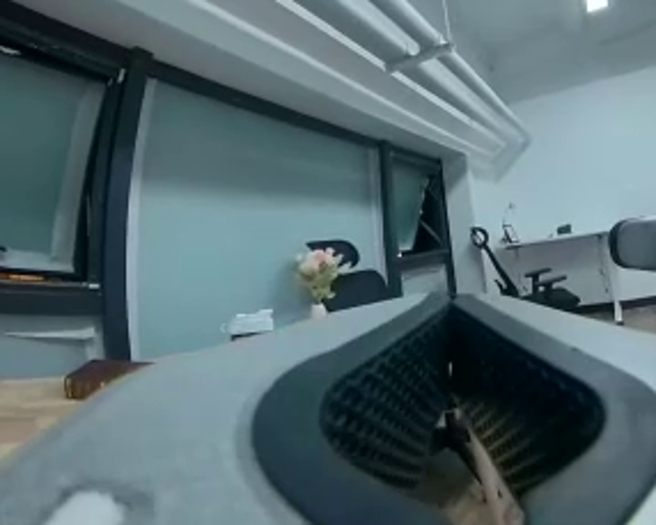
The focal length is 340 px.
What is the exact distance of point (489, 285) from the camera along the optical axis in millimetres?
2896

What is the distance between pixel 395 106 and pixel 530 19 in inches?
83.28

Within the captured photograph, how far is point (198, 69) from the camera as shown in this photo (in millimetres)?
1374

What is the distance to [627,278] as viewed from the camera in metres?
2.584

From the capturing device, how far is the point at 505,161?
3.366 m

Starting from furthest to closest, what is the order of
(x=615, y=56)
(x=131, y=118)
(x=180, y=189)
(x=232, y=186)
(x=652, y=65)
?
1. (x=615, y=56)
2. (x=652, y=65)
3. (x=232, y=186)
4. (x=180, y=189)
5. (x=131, y=118)

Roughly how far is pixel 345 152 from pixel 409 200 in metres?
0.897

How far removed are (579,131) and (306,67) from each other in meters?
2.991

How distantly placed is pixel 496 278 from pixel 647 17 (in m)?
3.309

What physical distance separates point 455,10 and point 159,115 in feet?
9.129

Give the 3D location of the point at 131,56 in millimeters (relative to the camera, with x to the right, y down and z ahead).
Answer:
(-817, -710, 1191)

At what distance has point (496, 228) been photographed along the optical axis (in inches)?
123.92

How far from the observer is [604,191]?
8.727 feet

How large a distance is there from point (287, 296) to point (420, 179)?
176.9 centimetres

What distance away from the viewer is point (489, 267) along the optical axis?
2.902 m

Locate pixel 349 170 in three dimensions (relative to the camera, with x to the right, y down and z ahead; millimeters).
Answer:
(128, -592, 2269)

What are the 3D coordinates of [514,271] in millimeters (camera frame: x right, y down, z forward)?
(1805, 186, 3205)

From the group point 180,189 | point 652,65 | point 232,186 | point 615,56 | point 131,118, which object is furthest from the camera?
point 615,56

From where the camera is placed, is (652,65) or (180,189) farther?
(652,65)

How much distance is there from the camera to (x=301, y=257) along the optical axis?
1.325m

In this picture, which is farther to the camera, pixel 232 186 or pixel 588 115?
pixel 588 115

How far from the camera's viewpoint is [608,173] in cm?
260.3
